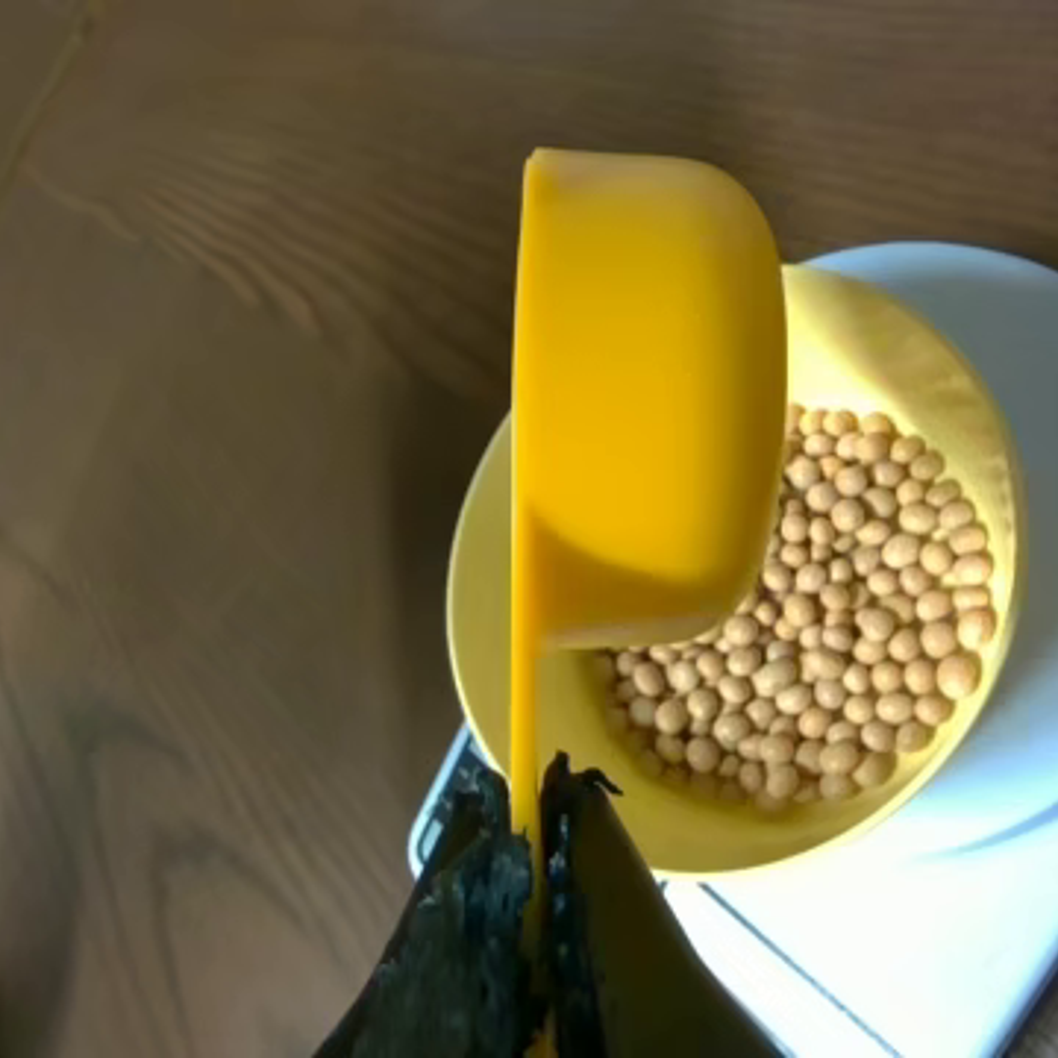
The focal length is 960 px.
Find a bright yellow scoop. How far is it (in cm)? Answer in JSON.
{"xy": [650, 304], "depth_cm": 9.8}
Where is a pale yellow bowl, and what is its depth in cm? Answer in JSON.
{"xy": [868, 357], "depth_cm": 19.0}
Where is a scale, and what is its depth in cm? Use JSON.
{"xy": [886, 944], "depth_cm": 19.5}
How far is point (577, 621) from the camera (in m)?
0.099
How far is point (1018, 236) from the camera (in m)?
0.247
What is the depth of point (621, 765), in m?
0.209
